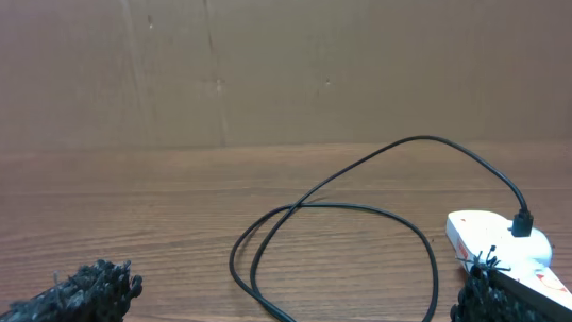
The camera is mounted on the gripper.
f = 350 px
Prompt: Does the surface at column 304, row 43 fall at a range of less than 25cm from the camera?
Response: no

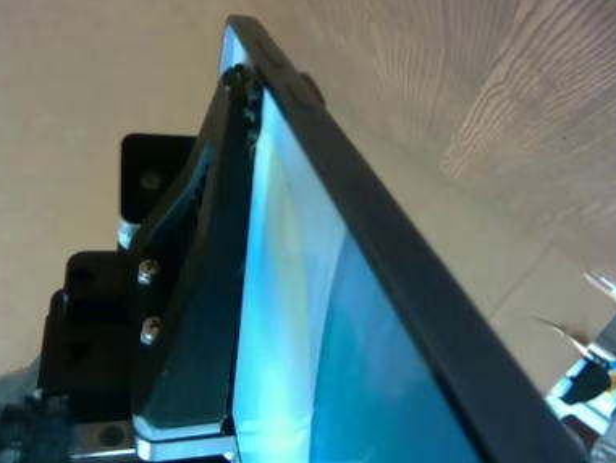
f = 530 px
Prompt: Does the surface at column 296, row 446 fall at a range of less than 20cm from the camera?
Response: yes

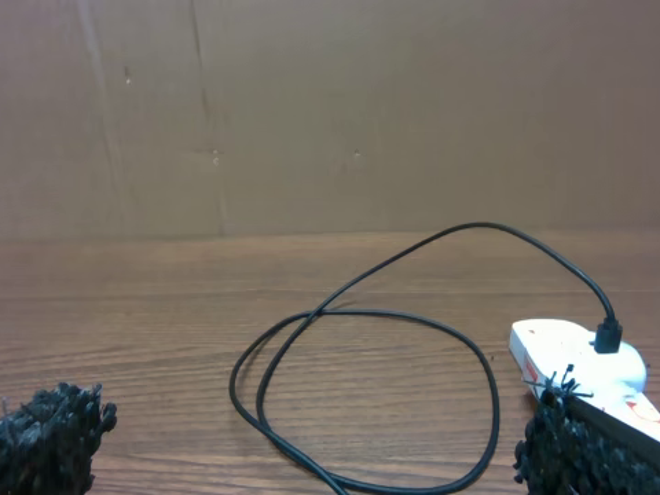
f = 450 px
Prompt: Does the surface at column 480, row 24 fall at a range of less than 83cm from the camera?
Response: yes

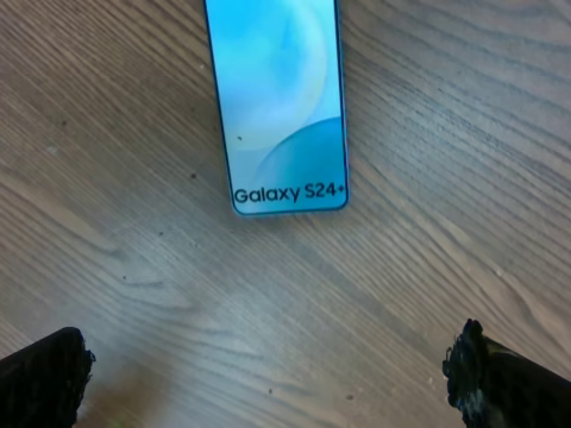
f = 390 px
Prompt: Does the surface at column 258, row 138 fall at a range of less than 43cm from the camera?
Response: yes

